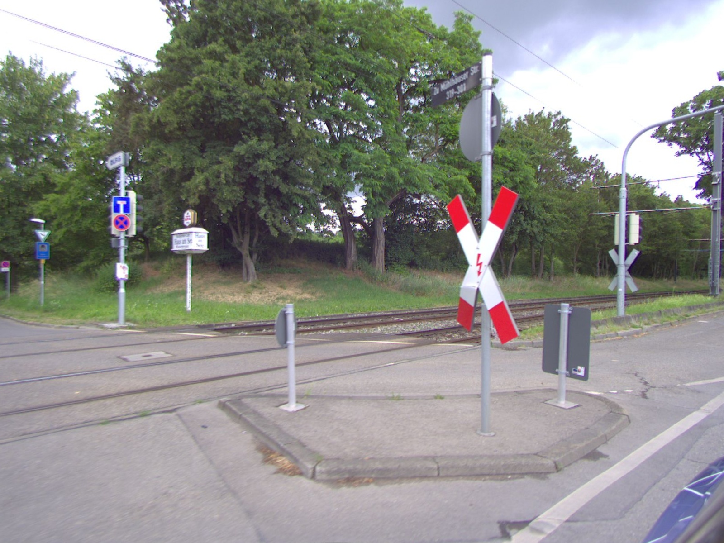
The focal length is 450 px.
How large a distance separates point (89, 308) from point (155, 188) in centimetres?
686

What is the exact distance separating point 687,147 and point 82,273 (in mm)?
41858

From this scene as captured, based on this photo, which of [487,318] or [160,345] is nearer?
[160,345]

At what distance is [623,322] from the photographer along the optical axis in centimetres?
1278

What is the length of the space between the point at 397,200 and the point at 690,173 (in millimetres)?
18332

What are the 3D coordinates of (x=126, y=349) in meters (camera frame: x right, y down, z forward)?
(-4.35, 1.39, 8.10)

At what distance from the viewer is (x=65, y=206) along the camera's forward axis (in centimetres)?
2522

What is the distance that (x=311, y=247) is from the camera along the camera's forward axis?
29138mm

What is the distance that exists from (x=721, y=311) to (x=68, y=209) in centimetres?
3417

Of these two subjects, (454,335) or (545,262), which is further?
(545,262)

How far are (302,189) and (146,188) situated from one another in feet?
29.2

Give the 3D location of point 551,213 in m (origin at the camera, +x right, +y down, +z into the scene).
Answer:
(13.00, -3.83, 31.56)

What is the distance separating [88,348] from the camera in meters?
8.16

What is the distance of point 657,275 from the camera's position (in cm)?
6871

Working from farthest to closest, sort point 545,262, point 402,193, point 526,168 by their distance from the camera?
point 545,262 → point 526,168 → point 402,193

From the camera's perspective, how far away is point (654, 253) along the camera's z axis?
225 feet

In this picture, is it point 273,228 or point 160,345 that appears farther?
point 273,228

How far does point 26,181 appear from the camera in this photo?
96.7ft

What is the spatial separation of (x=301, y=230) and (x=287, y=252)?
7.64 metres

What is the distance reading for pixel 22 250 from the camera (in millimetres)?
28542

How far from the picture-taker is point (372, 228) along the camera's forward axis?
88.8ft

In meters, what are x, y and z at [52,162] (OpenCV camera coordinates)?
(-23.96, -8.10, 33.48)

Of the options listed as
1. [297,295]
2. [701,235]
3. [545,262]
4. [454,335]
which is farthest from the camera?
[701,235]
